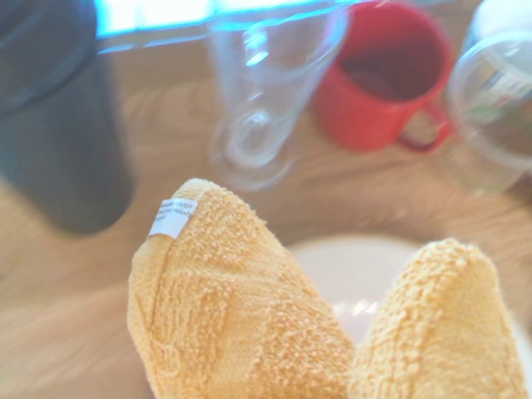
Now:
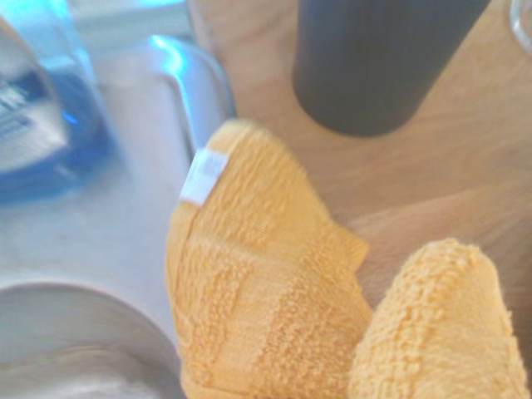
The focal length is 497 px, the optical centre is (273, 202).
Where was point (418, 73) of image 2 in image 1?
[81, 201]
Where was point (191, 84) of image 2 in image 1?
out of view
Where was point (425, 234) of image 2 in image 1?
[112, 307]
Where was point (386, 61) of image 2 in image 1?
[43, 199]
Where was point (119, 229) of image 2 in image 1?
out of view
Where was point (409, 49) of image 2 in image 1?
[52, 194]
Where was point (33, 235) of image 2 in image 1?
out of view
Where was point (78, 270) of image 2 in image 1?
out of view
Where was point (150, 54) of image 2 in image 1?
out of view
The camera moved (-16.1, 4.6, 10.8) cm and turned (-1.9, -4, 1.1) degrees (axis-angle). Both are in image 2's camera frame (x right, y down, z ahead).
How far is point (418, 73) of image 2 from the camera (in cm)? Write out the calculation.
In image 1: (81, 201)
Lens distortion: small
Without the rotation = (81, 201) rotated by (1.9, 4, -1.1) degrees = (120, 188)
Parallax in x = 120 − 418 = -298 px
Pixels from centre = 120 − 273 = -153 px
Depth = (focal length × move right − pixels from centre × move ahead) / parallax = (497 × (-16.1) − (-153) × 10.8) / (-298) = (-8001.7 − (-1652.4)) / (-298) = -6349.3 / (-298) = 21.3 cm
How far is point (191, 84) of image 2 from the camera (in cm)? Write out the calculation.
In image 1: out of view, so can't triangulate
Depth ≈ 26.6 cm
